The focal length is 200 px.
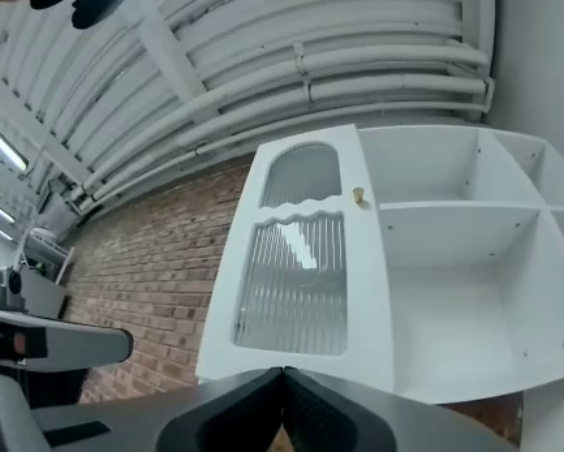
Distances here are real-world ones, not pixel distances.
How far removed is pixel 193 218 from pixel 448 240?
3.784 ft

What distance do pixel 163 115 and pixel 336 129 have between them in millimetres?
1660

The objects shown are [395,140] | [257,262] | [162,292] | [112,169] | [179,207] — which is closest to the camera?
[257,262]

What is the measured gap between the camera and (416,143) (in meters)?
0.526

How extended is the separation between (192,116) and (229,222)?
0.907m

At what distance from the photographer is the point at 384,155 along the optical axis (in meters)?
0.580

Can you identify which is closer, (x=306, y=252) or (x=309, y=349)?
(x=309, y=349)

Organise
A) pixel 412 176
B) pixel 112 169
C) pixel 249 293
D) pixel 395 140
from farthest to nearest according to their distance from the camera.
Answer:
pixel 112 169, pixel 412 176, pixel 395 140, pixel 249 293

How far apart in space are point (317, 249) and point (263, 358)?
19.8cm

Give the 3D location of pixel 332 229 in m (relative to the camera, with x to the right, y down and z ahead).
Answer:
(0.091, 0.005, 0.349)

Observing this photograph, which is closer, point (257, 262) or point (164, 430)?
point (164, 430)

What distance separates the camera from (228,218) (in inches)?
38.83

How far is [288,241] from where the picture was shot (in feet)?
1.208

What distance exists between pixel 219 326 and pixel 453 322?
1.776 feet

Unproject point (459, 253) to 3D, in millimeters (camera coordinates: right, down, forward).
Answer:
(450, 47, 397)

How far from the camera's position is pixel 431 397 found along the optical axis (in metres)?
0.261

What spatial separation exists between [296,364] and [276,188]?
380 mm

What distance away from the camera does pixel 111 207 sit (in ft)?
6.563

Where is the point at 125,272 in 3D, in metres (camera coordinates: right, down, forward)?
(-1.002, 0.252, 1.047)

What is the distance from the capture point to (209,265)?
0.828 meters

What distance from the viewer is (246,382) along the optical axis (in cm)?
7.7

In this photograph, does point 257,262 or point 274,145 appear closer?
point 257,262

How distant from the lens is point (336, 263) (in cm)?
30.5
